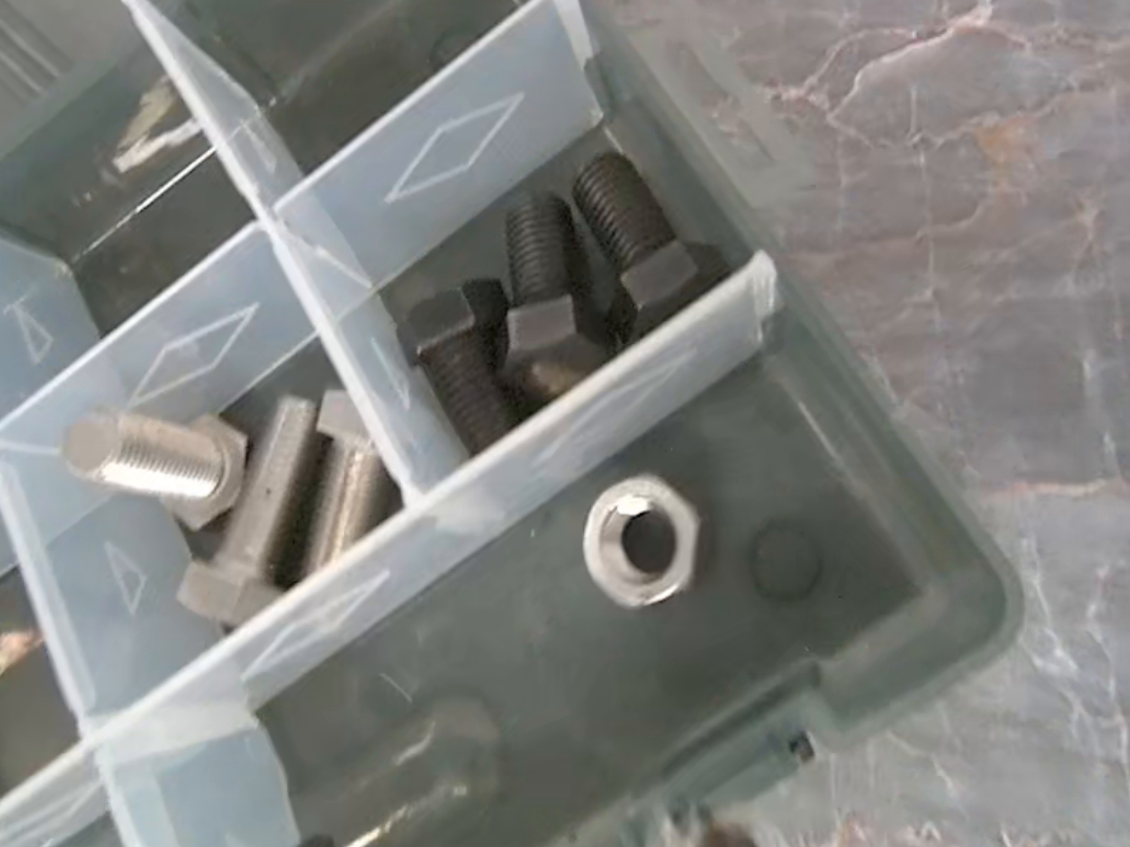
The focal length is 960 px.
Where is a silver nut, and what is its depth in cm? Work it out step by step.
Pixel: (637, 523)
Edges: (583, 541), (698, 541)
Apparent size = 698 - 583 = 115 px
True size ≈ 2.4 cm
Distance = focal length * true size / apparent size = 960 * 2.4 / 115 = 20.0 cm
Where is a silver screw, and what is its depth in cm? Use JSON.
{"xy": [144, 458], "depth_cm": 20.3}
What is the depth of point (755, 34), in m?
0.231
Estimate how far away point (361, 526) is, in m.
0.214
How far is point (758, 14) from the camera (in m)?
0.231
